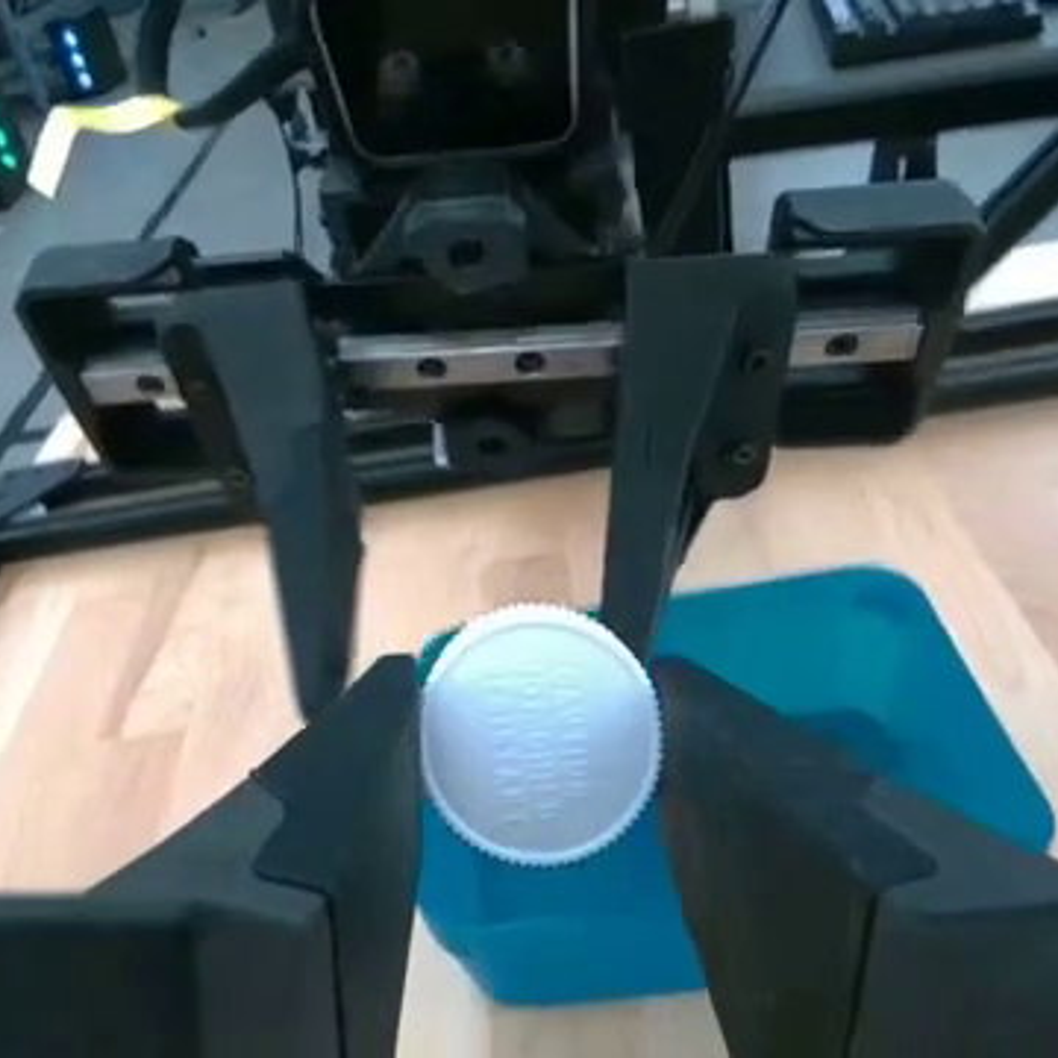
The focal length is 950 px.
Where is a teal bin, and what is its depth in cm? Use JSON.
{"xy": [830, 642], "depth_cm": 34.2}
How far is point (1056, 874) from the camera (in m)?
0.061
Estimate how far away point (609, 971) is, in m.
0.288
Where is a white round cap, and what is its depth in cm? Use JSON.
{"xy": [542, 718], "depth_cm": 9.5}
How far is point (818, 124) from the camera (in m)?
0.793
